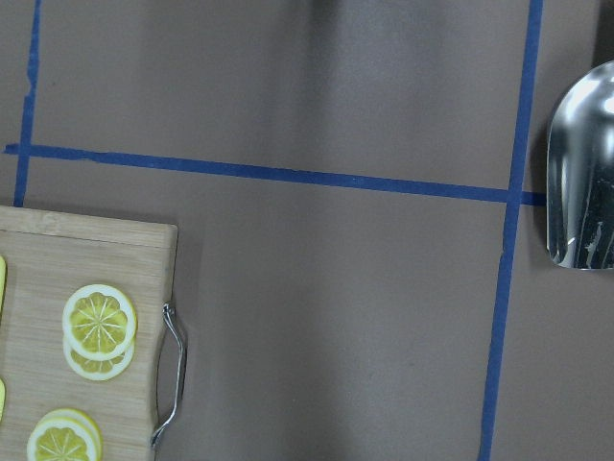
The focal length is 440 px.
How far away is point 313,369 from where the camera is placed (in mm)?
357

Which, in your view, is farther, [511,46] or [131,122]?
[131,122]

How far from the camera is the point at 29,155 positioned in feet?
1.227

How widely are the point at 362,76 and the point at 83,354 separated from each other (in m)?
0.310

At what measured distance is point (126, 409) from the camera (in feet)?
1.155

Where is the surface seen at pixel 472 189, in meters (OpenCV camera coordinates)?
(0.128, -0.031, 0.346)

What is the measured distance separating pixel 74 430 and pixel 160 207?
0.616 ft

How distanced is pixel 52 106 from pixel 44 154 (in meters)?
0.041

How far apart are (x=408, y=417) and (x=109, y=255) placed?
269mm

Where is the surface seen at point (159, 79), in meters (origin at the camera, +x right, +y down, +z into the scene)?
(-0.122, -0.123, 0.365)

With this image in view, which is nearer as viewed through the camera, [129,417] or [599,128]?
[599,128]

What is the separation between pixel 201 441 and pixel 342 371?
0.425ft

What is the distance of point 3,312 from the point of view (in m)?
0.359

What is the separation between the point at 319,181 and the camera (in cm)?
35.5

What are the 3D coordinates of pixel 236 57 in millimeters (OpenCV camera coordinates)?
(-58, -139, 359)

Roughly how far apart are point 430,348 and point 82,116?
0.341 meters

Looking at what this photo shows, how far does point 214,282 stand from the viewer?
363 mm

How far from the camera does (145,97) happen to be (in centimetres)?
36.5

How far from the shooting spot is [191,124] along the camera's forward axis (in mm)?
363

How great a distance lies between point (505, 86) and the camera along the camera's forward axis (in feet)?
1.126

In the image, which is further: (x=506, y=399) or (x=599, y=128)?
(x=506, y=399)
